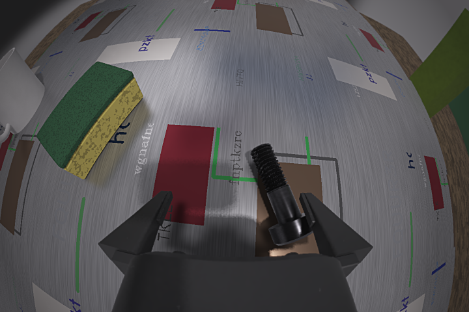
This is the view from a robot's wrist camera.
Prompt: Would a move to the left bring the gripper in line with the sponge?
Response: Yes.

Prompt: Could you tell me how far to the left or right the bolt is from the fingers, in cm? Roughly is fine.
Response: 3 centimetres to the right.

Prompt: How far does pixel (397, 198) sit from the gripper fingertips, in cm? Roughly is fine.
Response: 17 centimetres.

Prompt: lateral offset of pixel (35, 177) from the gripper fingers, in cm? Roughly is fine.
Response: 21 centimetres to the left.

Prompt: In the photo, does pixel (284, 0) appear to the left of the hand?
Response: No.

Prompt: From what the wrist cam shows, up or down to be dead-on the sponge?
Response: Up.

